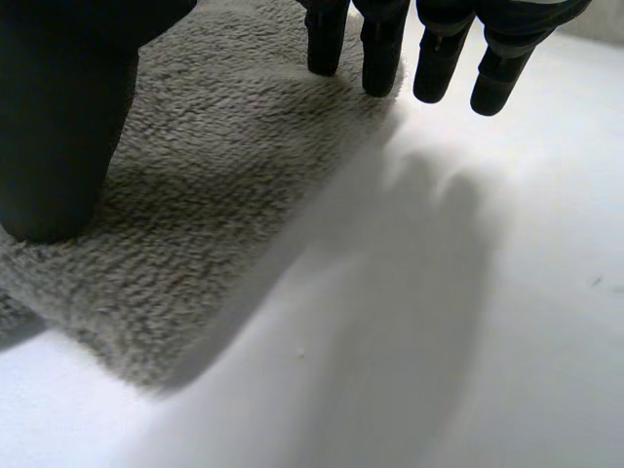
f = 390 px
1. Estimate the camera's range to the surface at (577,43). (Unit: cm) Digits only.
48.7
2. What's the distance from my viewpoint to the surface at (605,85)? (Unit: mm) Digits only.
339
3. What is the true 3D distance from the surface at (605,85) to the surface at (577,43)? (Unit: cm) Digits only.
20.2
